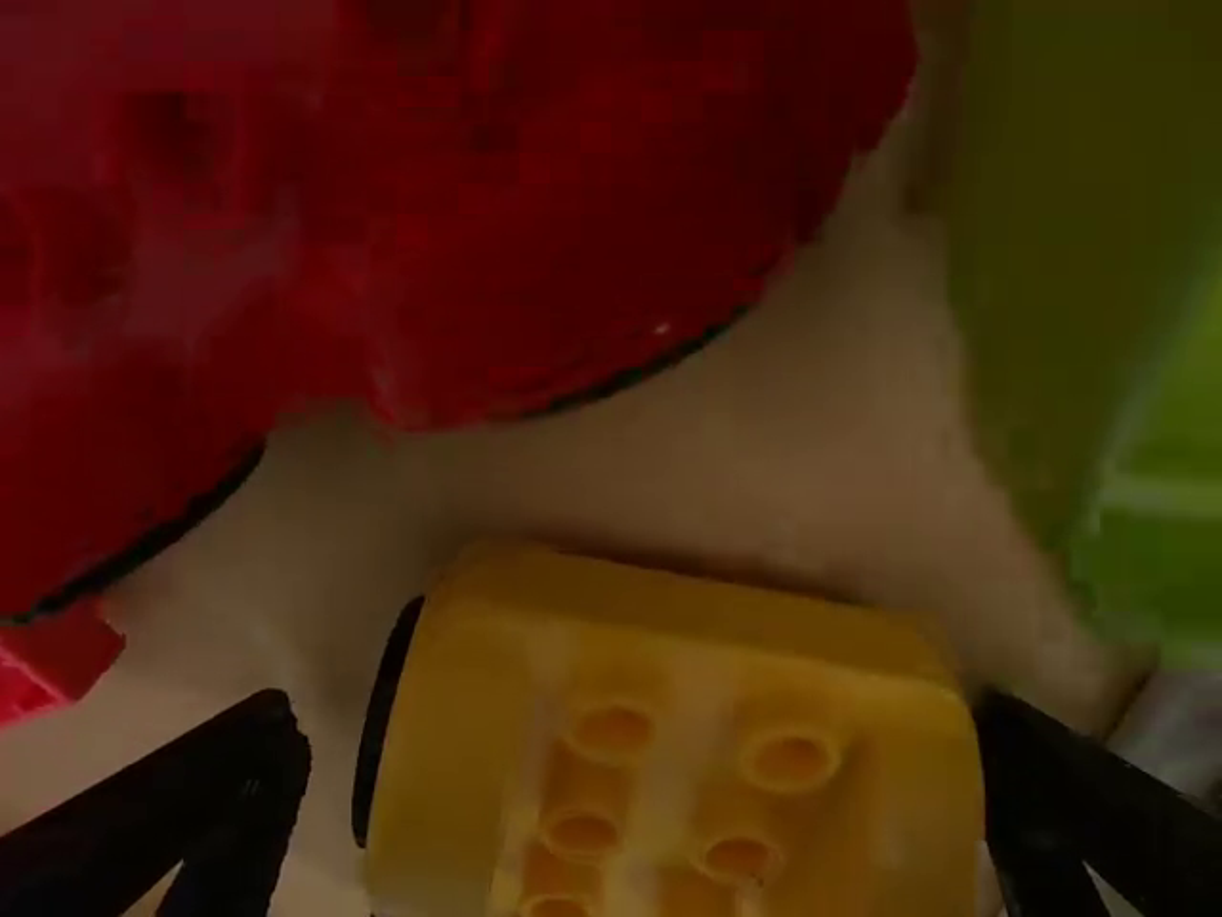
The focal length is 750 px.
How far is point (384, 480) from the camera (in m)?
0.080
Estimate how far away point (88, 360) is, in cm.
4.7
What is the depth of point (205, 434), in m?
0.053
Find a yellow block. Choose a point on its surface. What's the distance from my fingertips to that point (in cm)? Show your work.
Where the fingertips would meet: pixel (631, 736), depth ~ 9.5 cm
Yellow block: pixel (678, 765), depth ~ 7.1 cm
Forward = object depth - fingertip depth = 7.1 - 9.5 = -2.4 cm
Right of the fingertips ~ 0.4 cm
Down from the fingertips ~ -0.6 cm
Distance = sqrt(forward**2 + right**2 + down**2) = sqrt((-2.4)**2 + 0.4**2 + (-0.6)**2) = 2.5 cm
